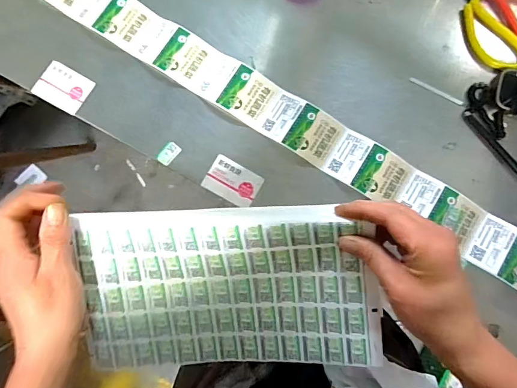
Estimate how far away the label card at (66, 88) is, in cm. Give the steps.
Edges: (40, 74), (85, 100)
Physical span ~ 6.0 cm
Apparent span = sqrt((85 - 40)**2 + (100 - 74)**2) = 52 px
Focal length ~ 380 px
Depth = focal length * physical span / apparent span = 380 * 6.0 / 52 = 43.8 cm
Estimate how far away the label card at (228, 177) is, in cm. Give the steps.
Edges: (209, 169), (256, 196)
Physical span ~ 6.1 cm
Apparent span = sqrt((256 - 209)**2 + (196 - 169)**2) = 54 px
Depth = focal length * physical span / apparent span = 380 * 6.1 / 54 = 42.9 cm
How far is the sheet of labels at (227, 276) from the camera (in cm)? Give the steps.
Edges: (84, 292), (380, 290)
Physical span ~ 26.6 cm
Apparent span = sqrt((380 - 84)**2 + (292 - 290)**2) = 296 px
Depth = focal length * physical span / apparent span = 380 * 26.6 / 296 = 34.1 cm
